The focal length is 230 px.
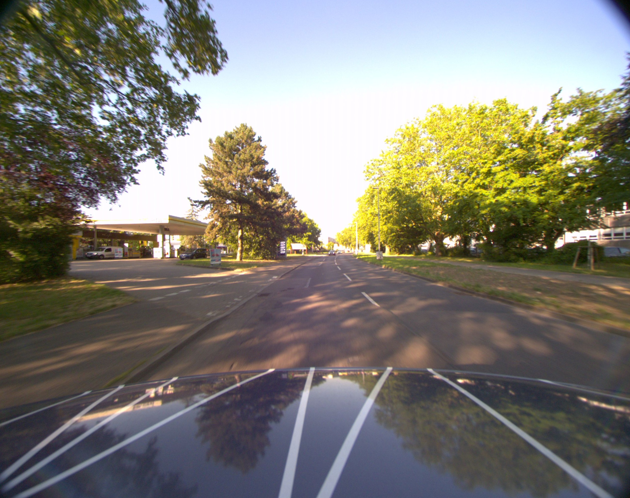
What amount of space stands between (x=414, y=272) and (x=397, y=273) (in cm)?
187

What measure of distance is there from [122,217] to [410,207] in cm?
3526

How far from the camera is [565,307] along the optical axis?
7017 mm

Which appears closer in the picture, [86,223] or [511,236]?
[86,223]

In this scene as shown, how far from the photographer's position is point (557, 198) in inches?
762

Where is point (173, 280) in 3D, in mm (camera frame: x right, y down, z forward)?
(-7661, 1720, 12192)

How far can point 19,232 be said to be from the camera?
8335 millimetres

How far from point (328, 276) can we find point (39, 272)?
14.3 meters

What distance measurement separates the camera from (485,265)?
23.4 meters

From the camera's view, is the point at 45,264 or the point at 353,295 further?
the point at 45,264

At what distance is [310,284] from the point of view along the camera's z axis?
1156 cm

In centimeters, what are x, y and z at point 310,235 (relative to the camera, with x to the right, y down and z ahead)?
(-147, -384, 6700)

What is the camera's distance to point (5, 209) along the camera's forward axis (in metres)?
8.74

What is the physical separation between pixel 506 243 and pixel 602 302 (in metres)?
15.9

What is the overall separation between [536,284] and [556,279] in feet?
10.3

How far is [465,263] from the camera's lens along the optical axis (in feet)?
87.5

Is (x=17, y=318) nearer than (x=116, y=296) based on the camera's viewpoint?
Yes

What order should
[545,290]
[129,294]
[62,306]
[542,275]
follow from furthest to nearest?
[542,275], [545,290], [129,294], [62,306]

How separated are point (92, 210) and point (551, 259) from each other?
100 ft

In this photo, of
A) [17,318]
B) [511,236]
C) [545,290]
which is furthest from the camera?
[511,236]

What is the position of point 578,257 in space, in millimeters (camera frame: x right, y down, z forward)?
(16036, 527, 14085)

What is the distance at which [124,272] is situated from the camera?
1555 centimetres

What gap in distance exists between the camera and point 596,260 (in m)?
13.7
